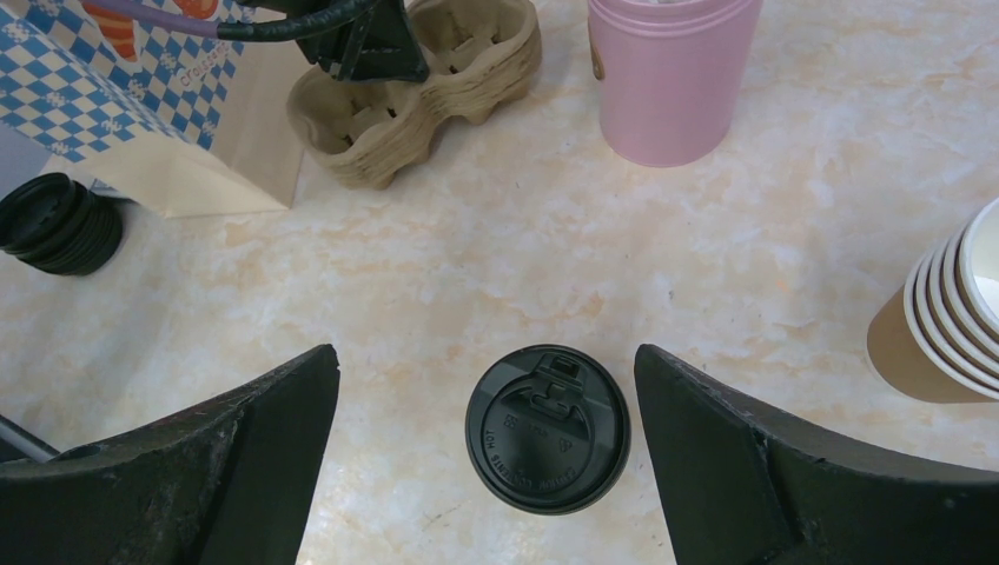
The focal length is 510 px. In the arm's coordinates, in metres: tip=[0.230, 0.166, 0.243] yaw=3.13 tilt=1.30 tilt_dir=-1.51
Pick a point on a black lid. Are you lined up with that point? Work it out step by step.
Black lid: at (546, 420)
Where the gripper would land if lowered vertically: (552, 425)
Error right in the picture ≈ -0.004 m
Error up in the picture ≈ 0.003 m
Picture right, in the arm's axes = (cos(yaw), sin(yaw)) = (cos(3.13), sin(3.13)) = (-1.000, 0.012)
Picture up, in the arm's axes = (-sin(yaw), cos(yaw)) = (-0.012, -1.000)
Move = error right × picture right + error up × picture up = -0.004 × (-1.000, 0.012) + 0.003 × (-0.012, -1.000) = (0.004, -0.003) m
New position = tip + move = (0.230, 0.166) + (0.004, -0.003) = (0.234, 0.163) m
Length of the move = √(0.004² + (-0.003)²) = 0.005 m
Lined up (within 0.02 m)? 0.005 < 0.02, so yes
